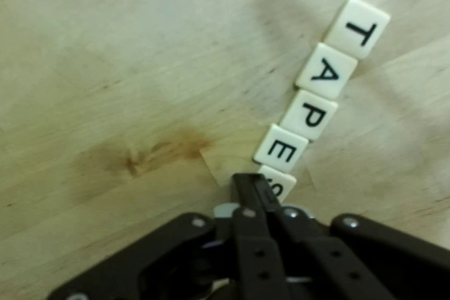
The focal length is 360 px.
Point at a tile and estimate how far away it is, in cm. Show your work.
Pixel: (328, 68)
Opposite edges: (307, 62), (346, 83)
Apparent size = √((346 − 307)² + (83 − 62)²) = 44 px
Actual size ≈ 1.9 cm
Distance from the camera = focal length × actual size / apparent size = 360 × 1.9 / 44 = 15.5 cm
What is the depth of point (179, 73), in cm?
15.1
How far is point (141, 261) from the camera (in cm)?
10.0
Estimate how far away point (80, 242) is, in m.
0.191
